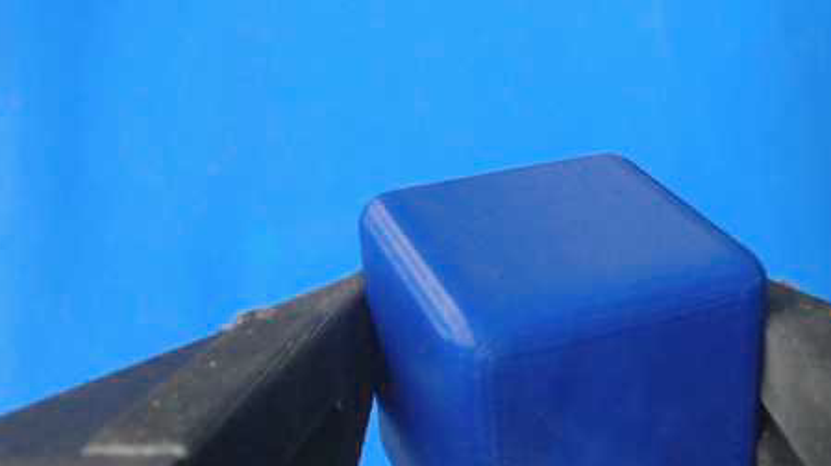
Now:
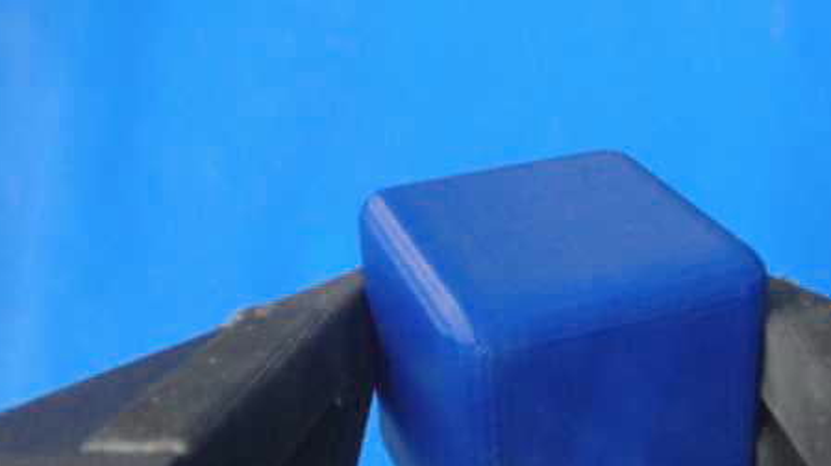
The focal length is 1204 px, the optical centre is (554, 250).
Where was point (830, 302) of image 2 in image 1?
on the gripper
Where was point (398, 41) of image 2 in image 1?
[323, 55]
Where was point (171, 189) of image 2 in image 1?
[121, 196]
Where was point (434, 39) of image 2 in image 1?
[355, 52]
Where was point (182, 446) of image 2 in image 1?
on the gripper
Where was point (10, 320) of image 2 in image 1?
out of view
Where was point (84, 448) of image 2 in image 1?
on the gripper
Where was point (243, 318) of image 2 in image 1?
on the gripper
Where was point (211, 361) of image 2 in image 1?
on the gripper
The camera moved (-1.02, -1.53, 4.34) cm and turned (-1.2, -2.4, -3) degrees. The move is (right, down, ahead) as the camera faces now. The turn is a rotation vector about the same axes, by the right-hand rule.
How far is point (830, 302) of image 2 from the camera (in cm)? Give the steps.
In image 1: it moves with the camera, so can't triangulate
Estimated depth ≈ 13.3 cm
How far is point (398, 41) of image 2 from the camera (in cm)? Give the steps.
In image 1: (323, 55)
Lens distortion: small
Corrected for the turn = (323, 55) rotated by (1.2, 2.4, 3) degrees = (385, 20)
Disparity in y = 20 - 41 = -21 px
Pixels from centre = 20 - 250 = -230 px
Depth = (focal length * move down - pixels from centre * move ahead) / disparity = (1204 * (-1.53) - (-230) * 4.34) / (-21) = (-1842.12 - (-998.2)) / (-21) = -843.92 / (-21) = 40.2 cm
